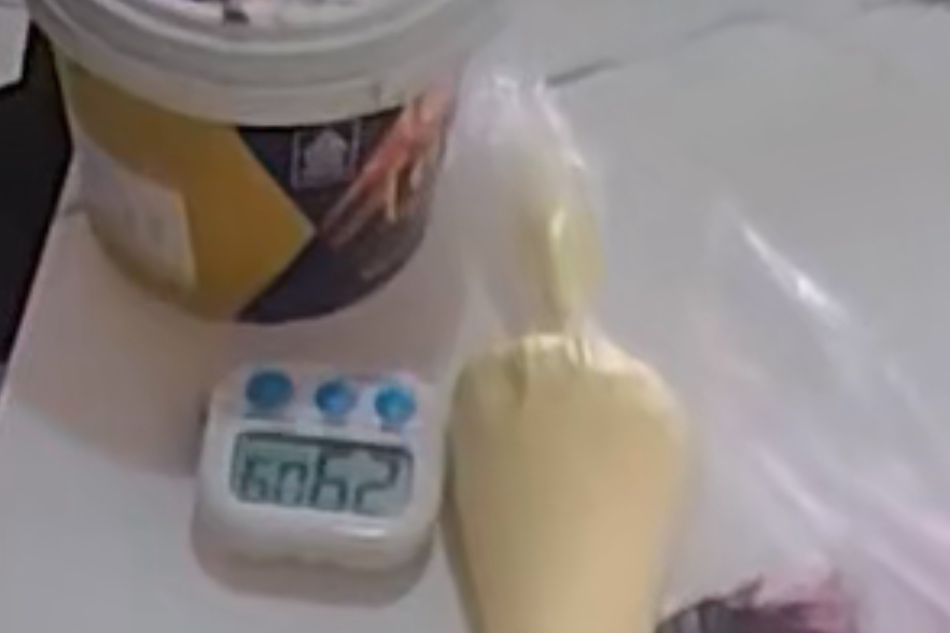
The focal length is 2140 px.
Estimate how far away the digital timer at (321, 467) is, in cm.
57.2
